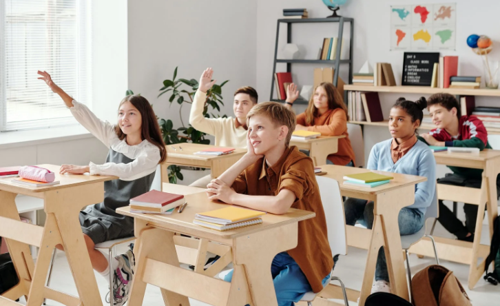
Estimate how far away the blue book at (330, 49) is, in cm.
545.7
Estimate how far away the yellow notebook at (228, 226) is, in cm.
185.3
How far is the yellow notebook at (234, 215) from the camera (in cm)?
188.6
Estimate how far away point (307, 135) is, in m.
4.09
